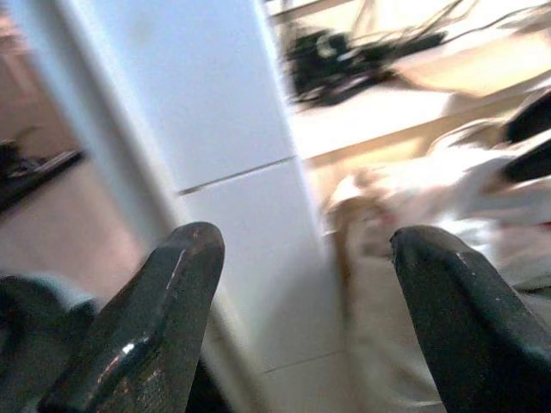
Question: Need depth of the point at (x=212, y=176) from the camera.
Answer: 310 millimetres.

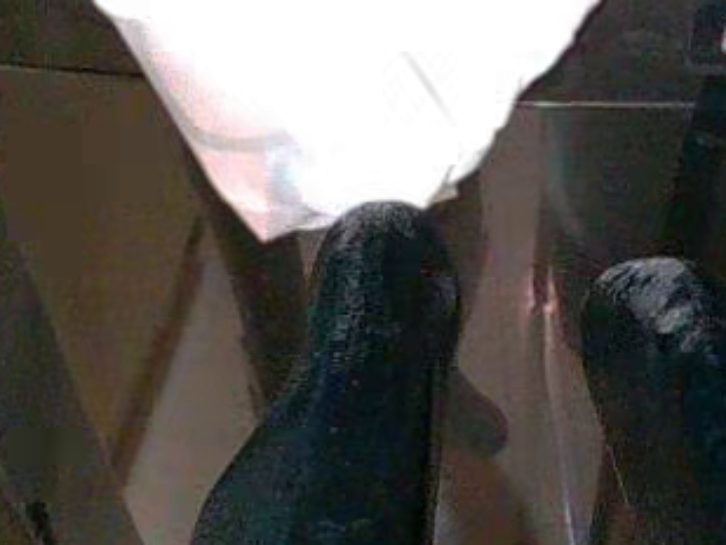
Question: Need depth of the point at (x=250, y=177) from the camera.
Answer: 318 millimetres.

